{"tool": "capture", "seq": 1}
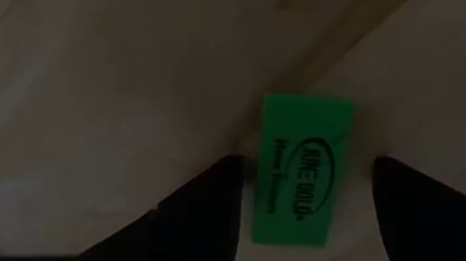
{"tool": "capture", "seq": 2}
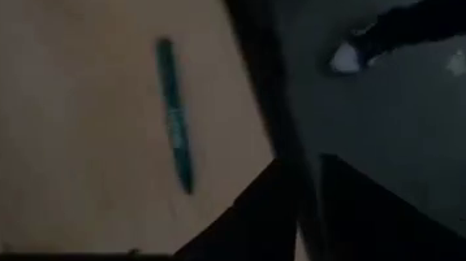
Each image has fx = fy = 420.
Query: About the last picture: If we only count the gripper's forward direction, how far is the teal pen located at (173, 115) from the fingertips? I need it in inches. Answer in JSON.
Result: {"answer_in": 5.4}
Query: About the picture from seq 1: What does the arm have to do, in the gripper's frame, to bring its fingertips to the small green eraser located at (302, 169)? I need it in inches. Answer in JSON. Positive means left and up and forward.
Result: {"left_in": 0.1, "up_in": 0.1, "forward_in": 0.0}
